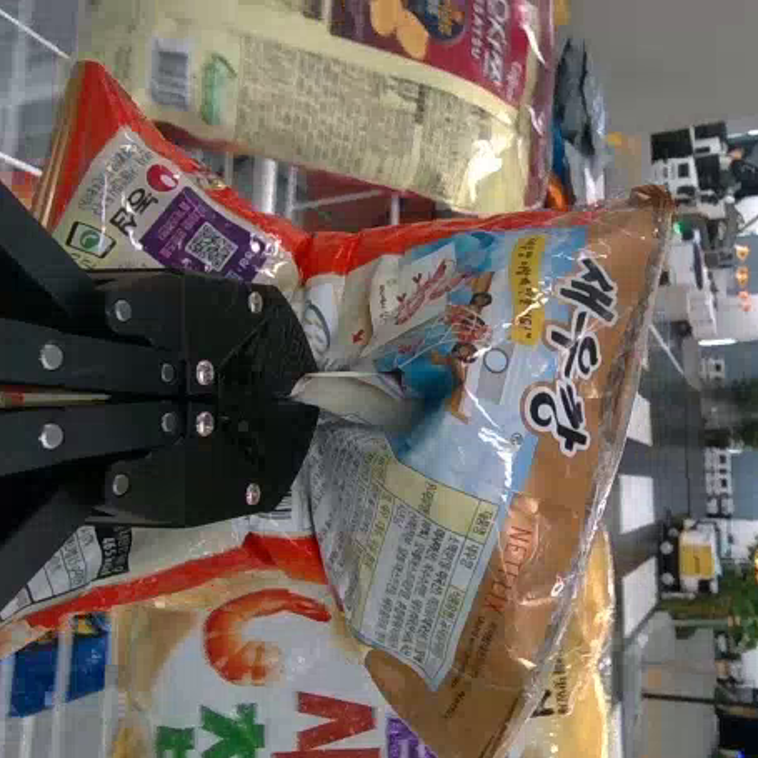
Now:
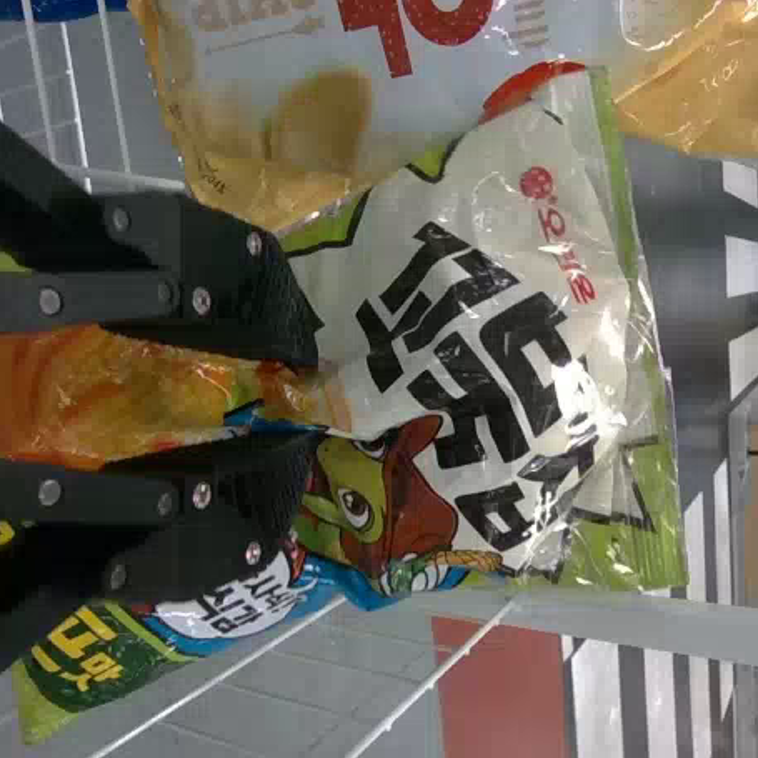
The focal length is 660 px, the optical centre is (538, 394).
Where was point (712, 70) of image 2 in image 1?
out of view
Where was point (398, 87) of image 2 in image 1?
out of view
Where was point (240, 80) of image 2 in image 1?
out of view
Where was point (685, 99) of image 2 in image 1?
out of view
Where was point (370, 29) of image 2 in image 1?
out of view
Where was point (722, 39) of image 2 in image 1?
out of view
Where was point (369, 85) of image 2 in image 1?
out of view
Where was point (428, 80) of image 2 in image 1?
out of view
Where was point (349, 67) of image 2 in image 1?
out of view
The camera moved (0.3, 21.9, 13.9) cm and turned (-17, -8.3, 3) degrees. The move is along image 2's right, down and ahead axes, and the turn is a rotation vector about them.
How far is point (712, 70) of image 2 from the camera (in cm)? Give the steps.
Match in image 1: out of view, so can't triangulate
Depth ≈ 19.4 cm
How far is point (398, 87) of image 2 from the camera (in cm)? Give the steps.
Match in image 1: out of view, so can't triangulate
Depth ≈ 19.8 cm
